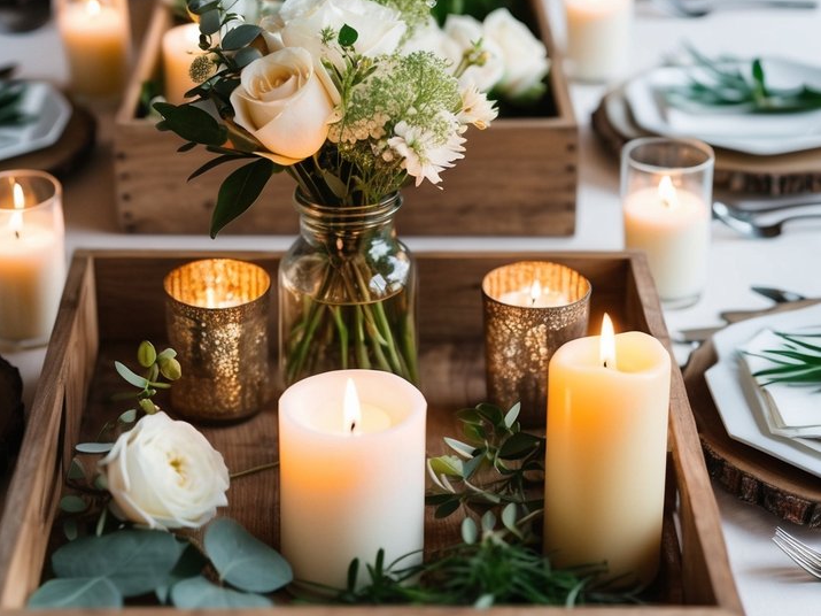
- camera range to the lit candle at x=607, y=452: 4.3 ft
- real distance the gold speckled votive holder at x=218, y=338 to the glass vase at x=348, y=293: 0.3 ft
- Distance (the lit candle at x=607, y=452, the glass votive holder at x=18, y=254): 1.4 ft
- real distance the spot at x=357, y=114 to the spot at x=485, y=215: 1.4 ft
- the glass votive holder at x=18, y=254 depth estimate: 5.1 ft
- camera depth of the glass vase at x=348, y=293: 4.7 ft
